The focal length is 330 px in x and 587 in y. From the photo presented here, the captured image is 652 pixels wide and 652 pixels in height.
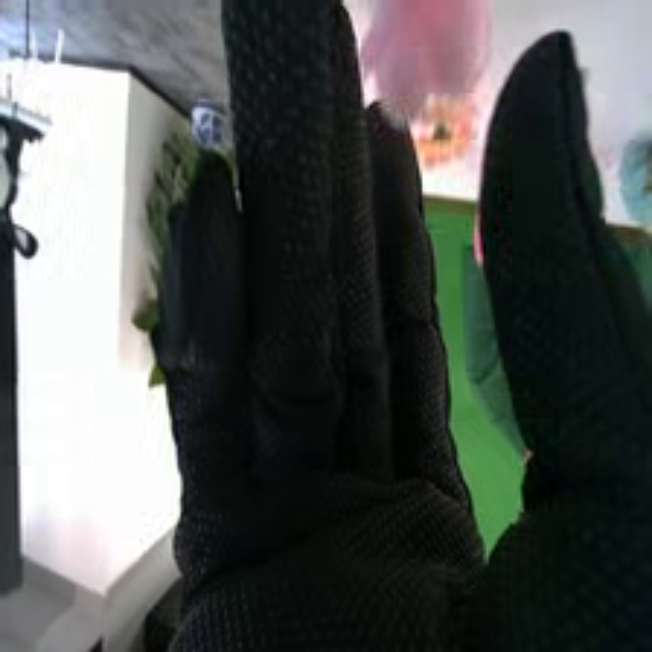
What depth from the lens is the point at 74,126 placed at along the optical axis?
2.594 meters

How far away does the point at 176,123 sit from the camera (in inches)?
117.49

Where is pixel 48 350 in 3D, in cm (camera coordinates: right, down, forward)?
(-231.1, 12.6, 267.6)

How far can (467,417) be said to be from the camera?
129.0 centimetres

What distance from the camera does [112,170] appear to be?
8.485 feet

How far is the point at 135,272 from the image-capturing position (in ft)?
8.998

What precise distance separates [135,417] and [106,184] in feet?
3.725

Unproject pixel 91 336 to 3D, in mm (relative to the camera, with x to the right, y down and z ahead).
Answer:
(-1929, 58, 2646)

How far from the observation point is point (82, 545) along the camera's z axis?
271.1cm

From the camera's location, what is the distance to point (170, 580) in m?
3.611

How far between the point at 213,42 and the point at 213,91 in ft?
1.651

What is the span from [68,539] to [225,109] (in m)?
2.411

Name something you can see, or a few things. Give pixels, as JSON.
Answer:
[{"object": "pink flower", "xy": [426, 50]}]

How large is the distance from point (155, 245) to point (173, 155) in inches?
18.51

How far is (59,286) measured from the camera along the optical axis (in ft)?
8.702
